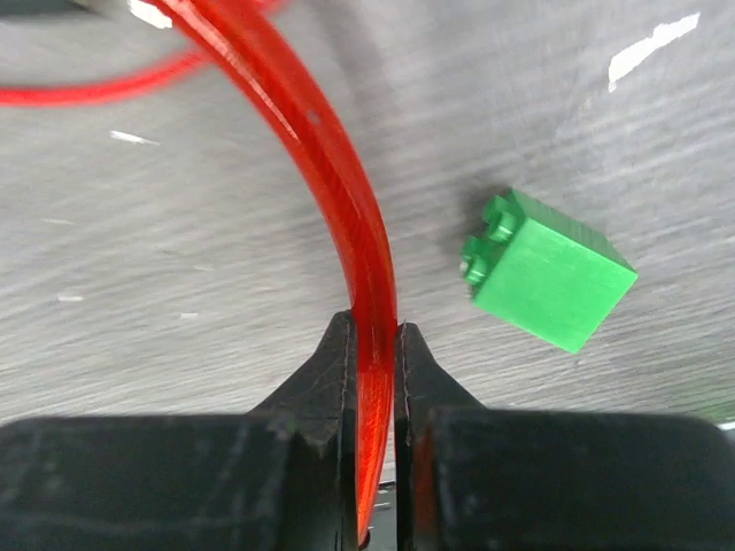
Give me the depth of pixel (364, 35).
Around 0.150 m
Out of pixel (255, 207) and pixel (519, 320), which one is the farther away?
Pixel (255, 207)
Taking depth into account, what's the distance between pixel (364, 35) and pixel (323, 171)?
Around 0.061 m
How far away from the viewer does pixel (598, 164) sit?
Around 0.157 m
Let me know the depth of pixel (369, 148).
Around 0.165 m
